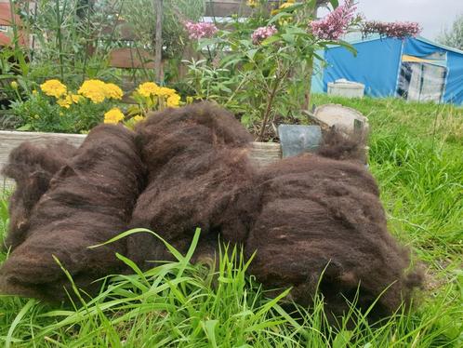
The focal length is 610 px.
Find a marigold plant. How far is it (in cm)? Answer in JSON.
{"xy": [153, 99], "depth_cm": 191.8}
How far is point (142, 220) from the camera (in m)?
1.30
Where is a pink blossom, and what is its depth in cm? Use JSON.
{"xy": [391, 29], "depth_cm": 195.7}
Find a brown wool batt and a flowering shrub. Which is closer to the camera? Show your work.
Brown wool batt: at (327, 234), depth ≈ 126.1 cm
Flowering shrub: at (69, 107), depth ≈ 191.9 cm
Comparison: 126.1 < 191.9
Answer: brown wool batt
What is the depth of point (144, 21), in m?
2.33
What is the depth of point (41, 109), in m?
1.91
